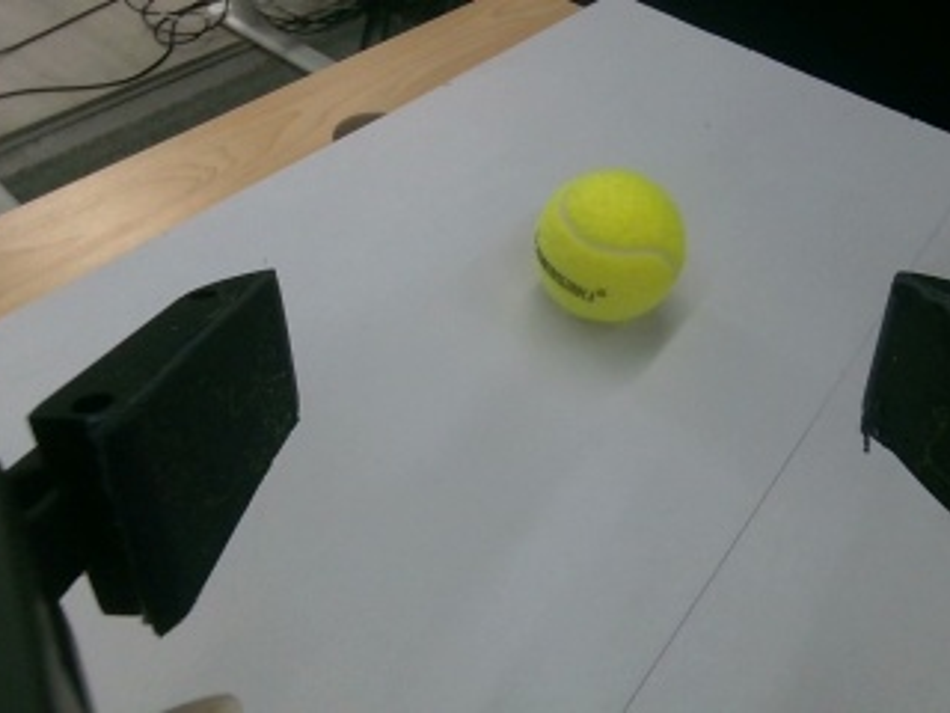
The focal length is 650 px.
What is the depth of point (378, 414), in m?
0.26
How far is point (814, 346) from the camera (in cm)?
30.5
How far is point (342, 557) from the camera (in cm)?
22.5
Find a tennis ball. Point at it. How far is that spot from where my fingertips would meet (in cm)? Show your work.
Where the fingertips would meet: at (568, 328), depth ≈ 10.8 cm
Tennis ball: at (607, 227), depth ≈ 25.9 cm
Forward = object depth − fingertip depth = 25.9 − 10.8 = 15.1 cm
Right of the fingertips ≈ 2.2 cm
Down from the fingertips ≈ -4.7 cm
Distance = √(forward² + right² + down²) = √(15.1² + 2.2² + (-4.7)²) = 16.0 cm
